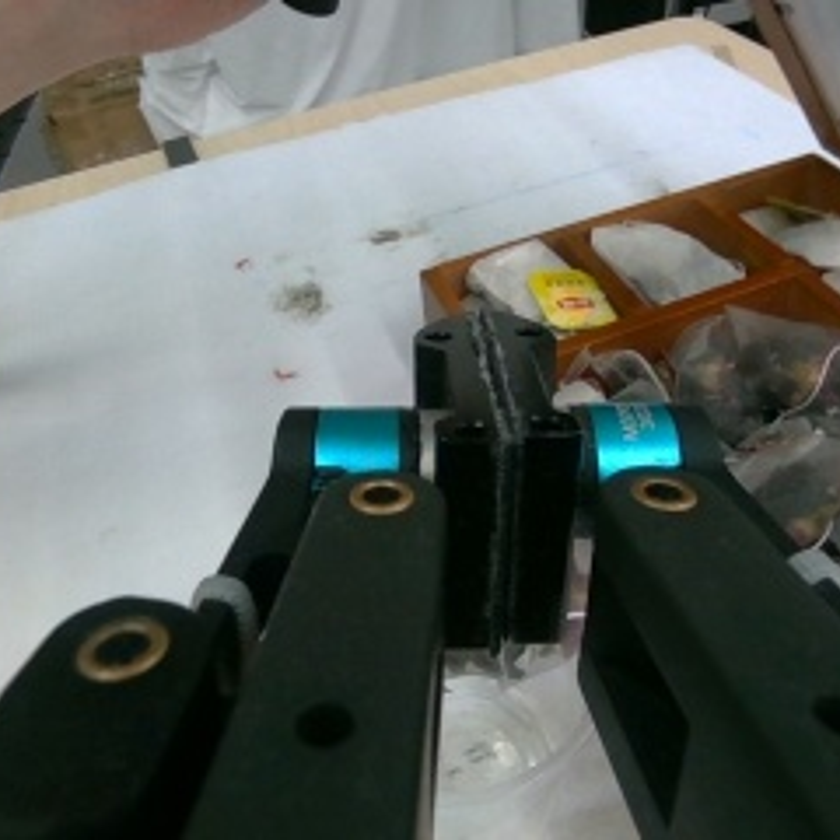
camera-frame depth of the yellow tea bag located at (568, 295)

28.7 centimetres

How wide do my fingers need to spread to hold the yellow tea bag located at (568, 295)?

2.6 centimetres

